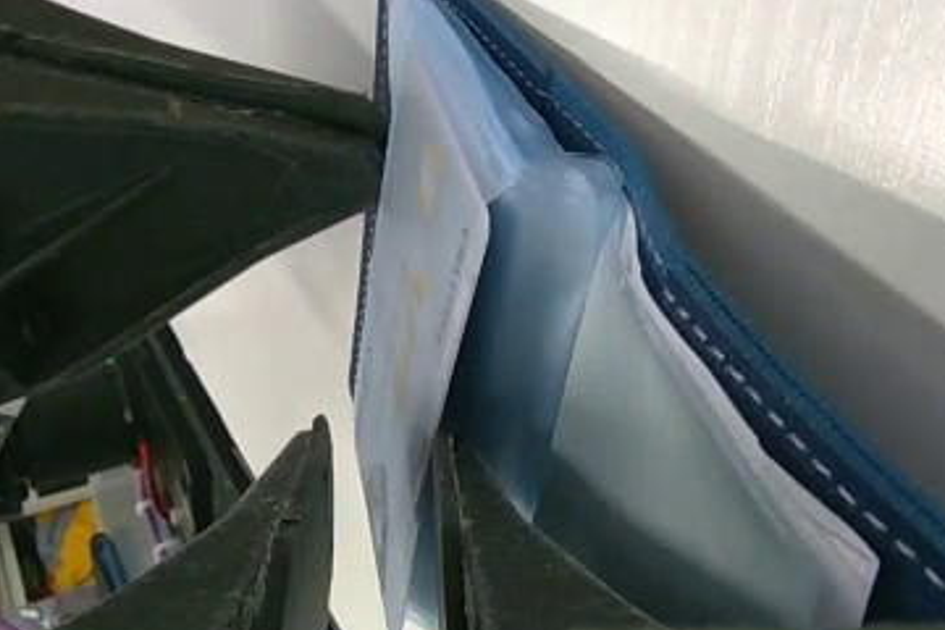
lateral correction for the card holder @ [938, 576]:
right
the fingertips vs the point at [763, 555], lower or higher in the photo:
higher
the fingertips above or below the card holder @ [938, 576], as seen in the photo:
above
